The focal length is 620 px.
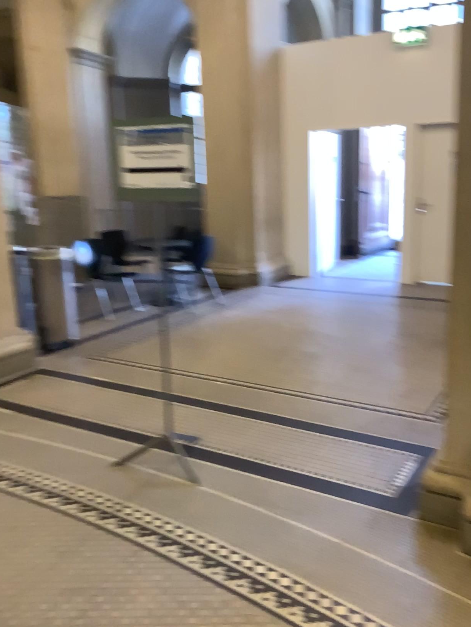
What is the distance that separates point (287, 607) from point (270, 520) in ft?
1.81

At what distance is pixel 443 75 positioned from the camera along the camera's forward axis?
2.40 meters

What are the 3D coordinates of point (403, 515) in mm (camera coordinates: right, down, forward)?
(752, 905, 2795)

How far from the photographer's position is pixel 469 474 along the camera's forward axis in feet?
8.80

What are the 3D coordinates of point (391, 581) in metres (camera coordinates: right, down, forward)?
(0.59, 1.01, 2.35)

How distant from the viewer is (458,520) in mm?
2560

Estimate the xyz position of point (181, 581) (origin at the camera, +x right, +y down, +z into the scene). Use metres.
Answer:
(-0.21, 1.03, 2.42)

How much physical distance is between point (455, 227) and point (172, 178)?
53.9 inches

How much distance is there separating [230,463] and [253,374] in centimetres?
142

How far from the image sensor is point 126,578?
2.45 metres

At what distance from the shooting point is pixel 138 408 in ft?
13.5

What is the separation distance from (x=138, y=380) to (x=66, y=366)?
72 centimetres

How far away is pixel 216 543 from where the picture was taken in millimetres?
2638

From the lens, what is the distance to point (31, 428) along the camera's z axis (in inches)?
152

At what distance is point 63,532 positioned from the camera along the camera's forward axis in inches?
109

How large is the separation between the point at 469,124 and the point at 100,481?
2409 mm

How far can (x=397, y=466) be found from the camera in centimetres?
322

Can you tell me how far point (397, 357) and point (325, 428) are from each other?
140 centimetres
